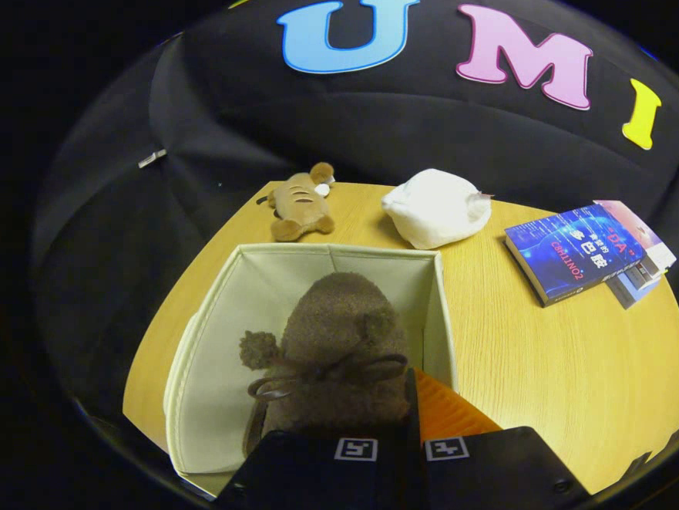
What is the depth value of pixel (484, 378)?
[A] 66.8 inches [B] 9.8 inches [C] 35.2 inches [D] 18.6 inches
[B]

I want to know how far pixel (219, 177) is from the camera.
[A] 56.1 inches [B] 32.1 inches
[B]

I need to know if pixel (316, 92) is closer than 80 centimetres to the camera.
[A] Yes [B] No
[A]

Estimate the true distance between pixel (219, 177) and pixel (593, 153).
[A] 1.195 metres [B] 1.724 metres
[A]

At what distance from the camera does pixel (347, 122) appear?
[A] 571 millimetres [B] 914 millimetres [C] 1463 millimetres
[A]

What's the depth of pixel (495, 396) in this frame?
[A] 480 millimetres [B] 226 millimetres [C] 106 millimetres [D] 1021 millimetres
[B]

